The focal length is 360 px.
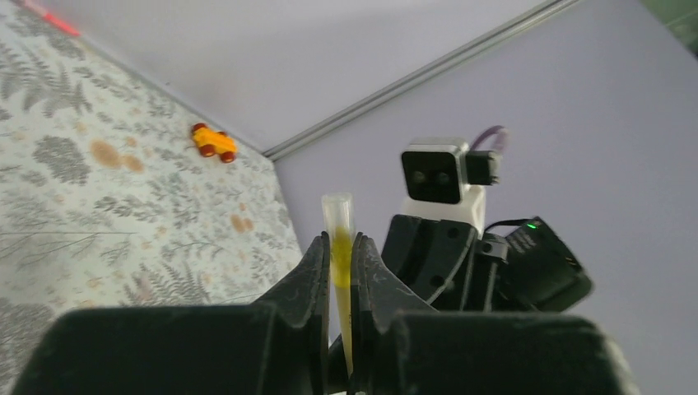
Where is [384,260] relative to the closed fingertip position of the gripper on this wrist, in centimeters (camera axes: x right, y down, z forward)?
(2.3, 1.8, 7.0)

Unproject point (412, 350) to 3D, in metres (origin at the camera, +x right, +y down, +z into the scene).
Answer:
(0.006, 0.013, 0.032)

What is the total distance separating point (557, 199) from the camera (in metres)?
0.76

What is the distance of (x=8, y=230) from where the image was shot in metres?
0.31

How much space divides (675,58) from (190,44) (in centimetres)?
97.0

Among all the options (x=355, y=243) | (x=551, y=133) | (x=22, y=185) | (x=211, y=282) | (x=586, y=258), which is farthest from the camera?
(x=551, y=133)

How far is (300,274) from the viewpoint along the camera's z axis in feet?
0.32

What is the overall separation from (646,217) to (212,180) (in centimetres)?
84.9

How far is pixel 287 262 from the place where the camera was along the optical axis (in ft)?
2.60

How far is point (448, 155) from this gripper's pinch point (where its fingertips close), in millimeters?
114

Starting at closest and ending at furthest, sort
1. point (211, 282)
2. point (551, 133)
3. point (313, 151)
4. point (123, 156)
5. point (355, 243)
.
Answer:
point (355, 243) → point (123, 156) → point (211, 282) → point (551, 133) → point (313, 151)

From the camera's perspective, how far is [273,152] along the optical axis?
98.0 cm

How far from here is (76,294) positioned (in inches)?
13.42

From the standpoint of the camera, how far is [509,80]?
842mm

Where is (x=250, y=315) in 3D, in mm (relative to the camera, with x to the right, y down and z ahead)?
(-10, 11, 34)

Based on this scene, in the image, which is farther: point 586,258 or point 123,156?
point 586,258

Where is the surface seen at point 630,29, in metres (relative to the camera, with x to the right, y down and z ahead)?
(0.625, -0.384, 0.781)

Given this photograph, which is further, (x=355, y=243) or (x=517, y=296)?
(x=517, y=296)

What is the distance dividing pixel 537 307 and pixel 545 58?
76.9 cm

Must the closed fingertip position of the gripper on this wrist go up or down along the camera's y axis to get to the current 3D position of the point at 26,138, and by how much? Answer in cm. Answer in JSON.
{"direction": "up", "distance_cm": 8.4}

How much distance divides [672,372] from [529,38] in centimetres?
74.9

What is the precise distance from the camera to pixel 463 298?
205 mm

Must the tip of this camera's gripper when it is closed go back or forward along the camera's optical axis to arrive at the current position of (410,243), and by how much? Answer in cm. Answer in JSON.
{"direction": "forward", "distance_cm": 7.0}

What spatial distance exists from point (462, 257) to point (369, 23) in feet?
2.04

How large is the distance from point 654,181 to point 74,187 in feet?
3.19

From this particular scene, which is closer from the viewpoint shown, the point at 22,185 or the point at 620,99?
the point at 22,185

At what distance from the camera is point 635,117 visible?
0.74m
